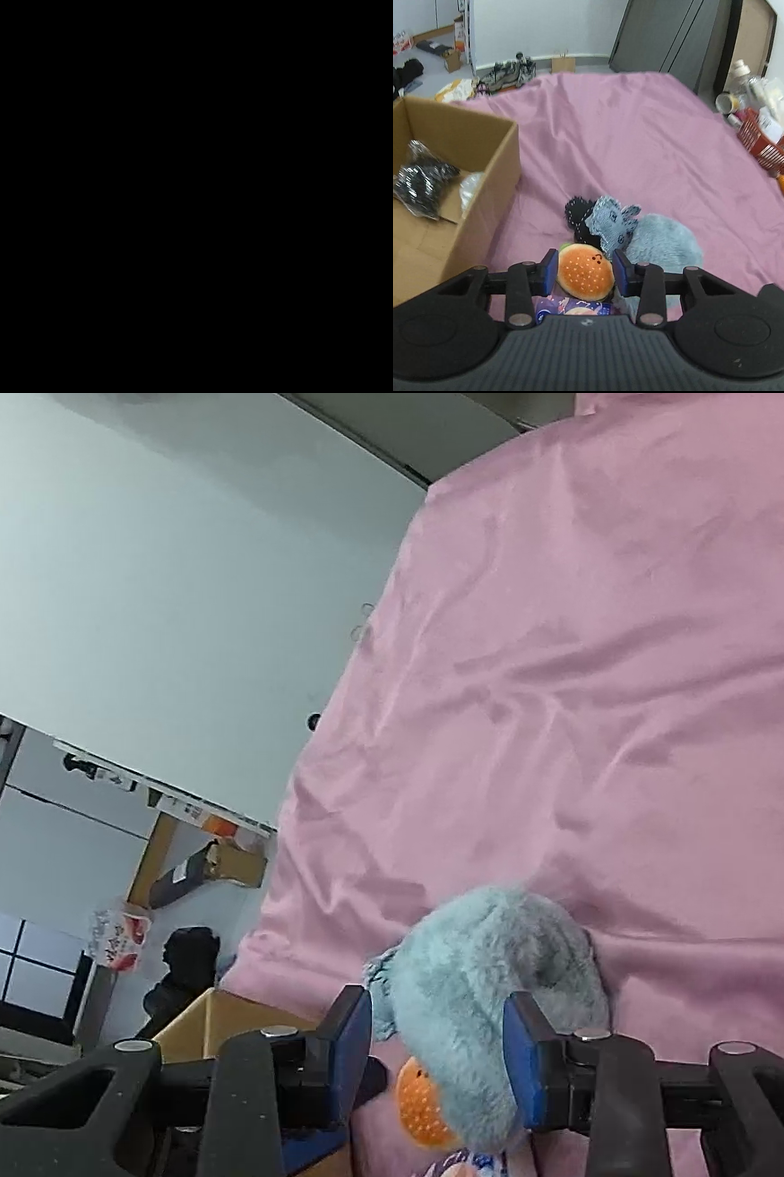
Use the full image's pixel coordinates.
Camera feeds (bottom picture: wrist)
The depth of the surface at (92, 393) is 115.2 centimetres.
From where the picture was taken, the surface at (714, 1113) is about 7.4 centimetres away.
Measured in 3D, the distance from the surface at (714, 1113) to the surface at (132, 538) is 145.3 centimetres.
Of the surface at (740, 1025) and the surface at (265, 516), the one with the larger depth is the surface at (265, 516).
From the viewpoint of this photo, the surface at (132, 538) is 127.1 centimetres away.
Between the surface at (213, 1017) and the surface at (726, 689), the one that lies farther from the camera is the surface at (213, 1017).
The distance of the surface at (92, 393) from the surface at (740, 1025) is about 154.5 centimetres.
The surface at (213, 1017) and the surface at (726, 689) sit about 30.8 centimetres from each other.
